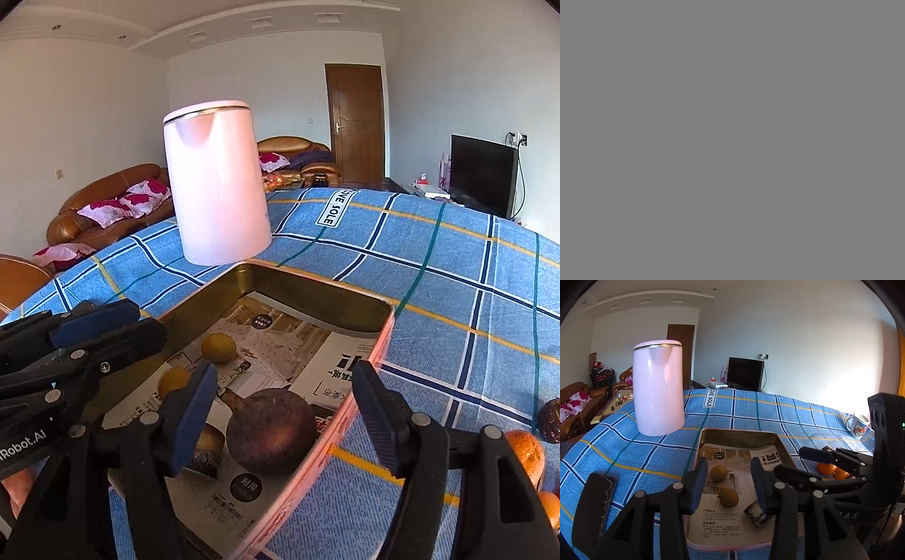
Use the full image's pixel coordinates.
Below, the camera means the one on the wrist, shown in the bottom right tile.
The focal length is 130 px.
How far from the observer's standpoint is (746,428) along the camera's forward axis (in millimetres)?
352

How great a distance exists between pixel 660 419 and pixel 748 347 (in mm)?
2052

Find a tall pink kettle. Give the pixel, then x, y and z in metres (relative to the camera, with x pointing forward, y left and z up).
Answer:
[658, 387], at (0.238, 0.147, 0.083)

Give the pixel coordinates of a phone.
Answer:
(594,505)

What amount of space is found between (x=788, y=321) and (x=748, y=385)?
1078 millimetres

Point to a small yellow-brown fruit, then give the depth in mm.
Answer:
(728, 496), 145 mm

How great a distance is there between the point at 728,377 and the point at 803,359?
129.6cm

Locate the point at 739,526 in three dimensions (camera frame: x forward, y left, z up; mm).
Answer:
(130, -13, -124)

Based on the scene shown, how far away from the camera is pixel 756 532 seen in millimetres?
123

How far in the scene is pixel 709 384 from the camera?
2.259 m

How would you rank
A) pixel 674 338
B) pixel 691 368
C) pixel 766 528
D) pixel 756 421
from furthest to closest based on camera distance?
pixel 691 368
pixel 674 338
pixel 756 421
pixel 766 528

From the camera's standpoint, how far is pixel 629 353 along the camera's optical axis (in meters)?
2.508

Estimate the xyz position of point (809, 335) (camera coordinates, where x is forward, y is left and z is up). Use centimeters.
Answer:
(98.0, -87.8, 100.4)

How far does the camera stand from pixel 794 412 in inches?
17.08

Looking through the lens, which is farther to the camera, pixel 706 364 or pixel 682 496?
pixel 706 364

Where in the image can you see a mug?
[858,425]

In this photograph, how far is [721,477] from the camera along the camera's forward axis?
0.188 metres

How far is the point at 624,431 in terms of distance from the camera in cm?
25.3

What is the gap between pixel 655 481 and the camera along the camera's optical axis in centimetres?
16.8

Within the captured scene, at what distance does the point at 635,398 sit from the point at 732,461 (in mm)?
253

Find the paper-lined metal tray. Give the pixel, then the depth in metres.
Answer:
(738,431), 0.252 metres

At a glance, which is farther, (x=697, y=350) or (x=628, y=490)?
(x=697, y=350)
